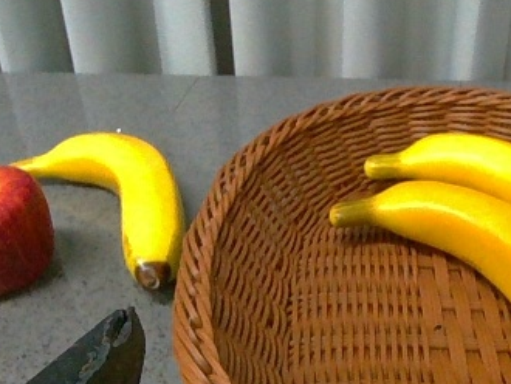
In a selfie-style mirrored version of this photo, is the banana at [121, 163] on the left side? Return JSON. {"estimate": "no"}
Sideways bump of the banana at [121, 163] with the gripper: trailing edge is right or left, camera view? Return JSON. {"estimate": "right"}
